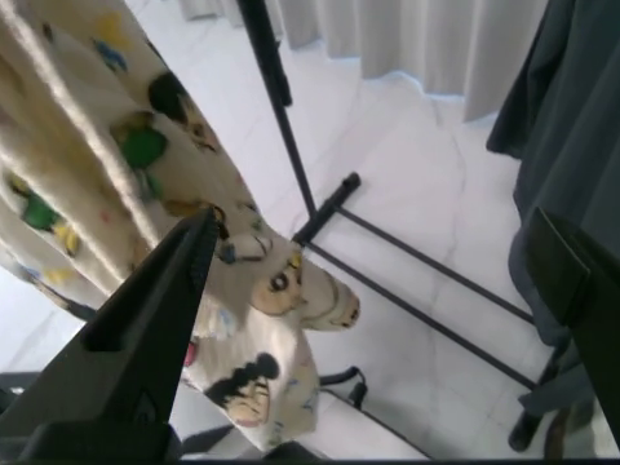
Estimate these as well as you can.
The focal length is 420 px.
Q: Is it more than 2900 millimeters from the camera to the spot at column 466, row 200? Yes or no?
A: no
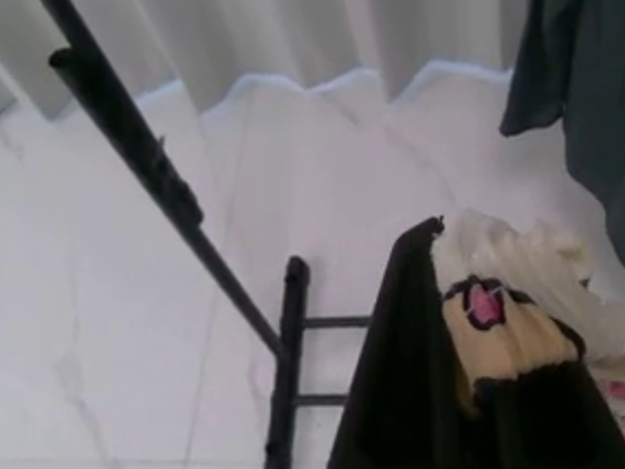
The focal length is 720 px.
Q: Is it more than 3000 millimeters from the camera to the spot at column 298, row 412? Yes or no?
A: no
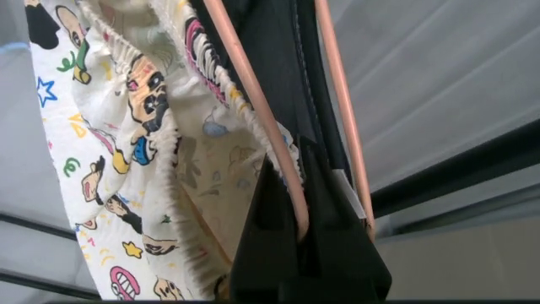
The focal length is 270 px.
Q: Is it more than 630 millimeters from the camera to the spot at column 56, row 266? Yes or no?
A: yes
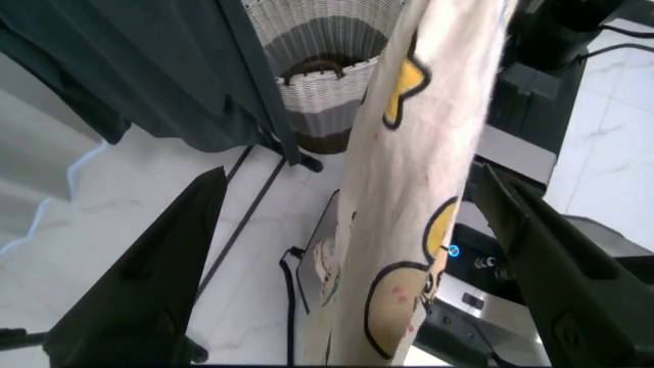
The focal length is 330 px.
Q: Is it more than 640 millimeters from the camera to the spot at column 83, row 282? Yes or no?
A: yes
